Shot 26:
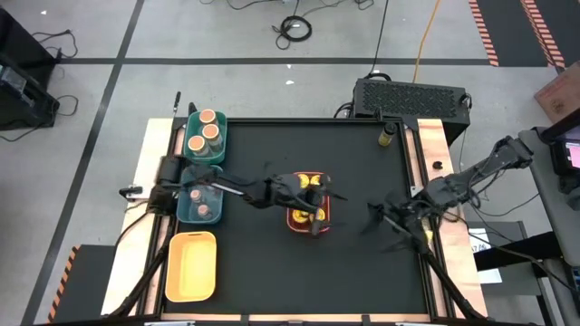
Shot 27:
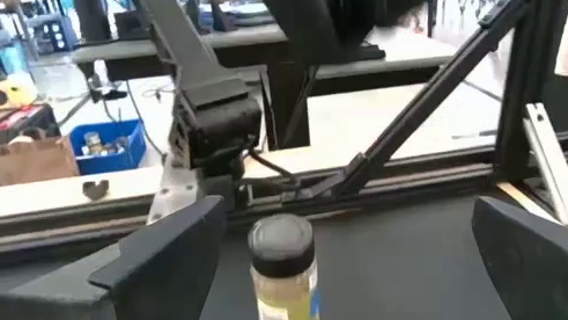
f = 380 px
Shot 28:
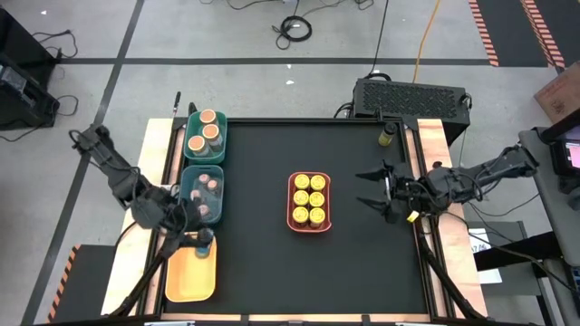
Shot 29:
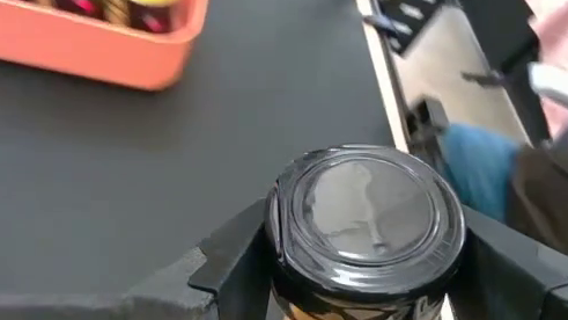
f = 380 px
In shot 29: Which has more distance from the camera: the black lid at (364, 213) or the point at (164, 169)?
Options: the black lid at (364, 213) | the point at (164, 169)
the point at (164, 169)
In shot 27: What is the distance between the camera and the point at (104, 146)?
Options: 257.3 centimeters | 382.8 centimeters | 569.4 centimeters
257.3 centimeters
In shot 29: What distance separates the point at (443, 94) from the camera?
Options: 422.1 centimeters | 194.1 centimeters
194.1 centimeters
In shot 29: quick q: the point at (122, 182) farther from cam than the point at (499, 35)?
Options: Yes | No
No
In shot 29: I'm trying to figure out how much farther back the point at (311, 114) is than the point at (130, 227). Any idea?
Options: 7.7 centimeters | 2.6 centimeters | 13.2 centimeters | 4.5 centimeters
13.2 centimeters
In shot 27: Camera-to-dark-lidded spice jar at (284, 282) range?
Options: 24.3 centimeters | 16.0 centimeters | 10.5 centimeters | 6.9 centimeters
24.3 centimeters
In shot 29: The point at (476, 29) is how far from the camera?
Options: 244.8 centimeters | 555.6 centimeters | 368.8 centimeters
244.8 centimeters
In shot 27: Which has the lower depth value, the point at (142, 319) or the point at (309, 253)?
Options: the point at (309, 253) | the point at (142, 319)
the point at (142, 319)
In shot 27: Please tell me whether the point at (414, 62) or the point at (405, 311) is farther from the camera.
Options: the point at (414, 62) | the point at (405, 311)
the point at (414, 62)
